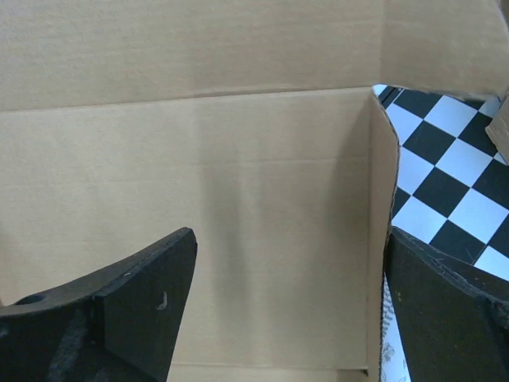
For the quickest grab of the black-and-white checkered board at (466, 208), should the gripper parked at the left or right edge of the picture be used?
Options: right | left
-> right
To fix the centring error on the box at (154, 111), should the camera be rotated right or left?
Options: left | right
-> left
